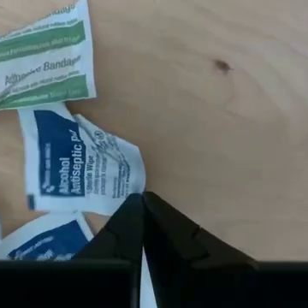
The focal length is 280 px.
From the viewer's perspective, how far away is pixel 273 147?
10.8 cm

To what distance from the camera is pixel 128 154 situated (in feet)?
0.339

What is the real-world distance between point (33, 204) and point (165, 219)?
0.061 meters

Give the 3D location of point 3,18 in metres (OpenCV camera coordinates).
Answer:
(-0.051, -0.046, 0.089)

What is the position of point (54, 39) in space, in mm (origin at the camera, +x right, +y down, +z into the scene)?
(-34, -39, 91)

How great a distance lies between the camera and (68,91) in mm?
96

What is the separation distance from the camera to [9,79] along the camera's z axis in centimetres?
9.4

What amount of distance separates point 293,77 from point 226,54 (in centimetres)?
2.4

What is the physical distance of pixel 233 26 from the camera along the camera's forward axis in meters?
0.095

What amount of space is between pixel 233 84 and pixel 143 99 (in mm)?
31

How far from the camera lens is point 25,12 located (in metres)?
0.089

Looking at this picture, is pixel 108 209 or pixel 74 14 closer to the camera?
pixel 74 14

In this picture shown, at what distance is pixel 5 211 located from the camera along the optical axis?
0.361ft

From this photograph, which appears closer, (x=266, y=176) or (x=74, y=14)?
(x=74, y=14)

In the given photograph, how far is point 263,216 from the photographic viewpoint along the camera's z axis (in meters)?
0.117

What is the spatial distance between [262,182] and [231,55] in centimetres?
4.9
